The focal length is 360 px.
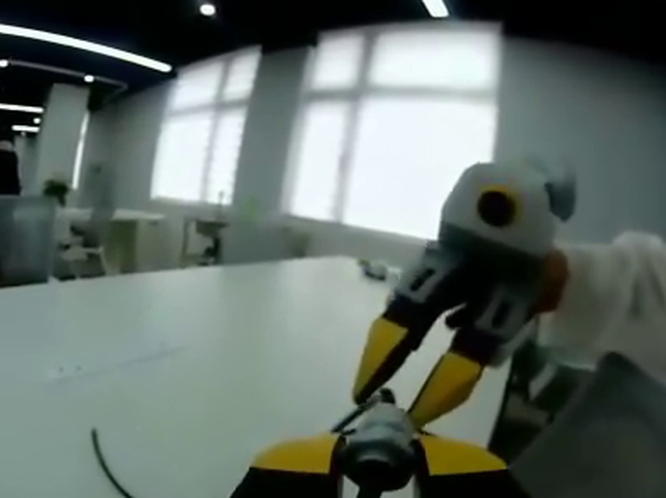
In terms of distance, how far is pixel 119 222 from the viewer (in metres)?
2.864

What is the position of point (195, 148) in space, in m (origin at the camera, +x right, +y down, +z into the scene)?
(-1.488, -1.088, 3.569)

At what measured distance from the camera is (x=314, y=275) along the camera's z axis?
1.606 m

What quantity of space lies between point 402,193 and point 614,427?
245.4cm

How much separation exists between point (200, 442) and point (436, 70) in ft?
8.881

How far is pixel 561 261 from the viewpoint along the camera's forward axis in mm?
248

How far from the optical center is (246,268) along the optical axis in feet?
4.989

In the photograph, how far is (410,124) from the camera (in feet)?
8.235

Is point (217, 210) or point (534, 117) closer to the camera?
point (534, 117)

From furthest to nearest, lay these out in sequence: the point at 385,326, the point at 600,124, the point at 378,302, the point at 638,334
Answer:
the point at 600,124 > the point at 378,302 > the point at 638,334 > the point at 385,326

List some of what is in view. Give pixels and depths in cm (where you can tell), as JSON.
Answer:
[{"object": "gland", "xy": [382, 441], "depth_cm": 9.1}, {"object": "slack cable curve", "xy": [121, 488]}]

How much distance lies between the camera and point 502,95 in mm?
2133

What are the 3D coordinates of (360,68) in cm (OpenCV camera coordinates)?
(18.4, -148.0, 267.6)

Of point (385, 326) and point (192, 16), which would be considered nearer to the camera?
point (385, 326)

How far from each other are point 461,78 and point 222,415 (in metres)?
2.592

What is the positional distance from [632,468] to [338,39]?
328.6 centimetres

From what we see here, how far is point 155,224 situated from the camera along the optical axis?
9.962 feet

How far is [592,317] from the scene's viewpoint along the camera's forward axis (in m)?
0.247
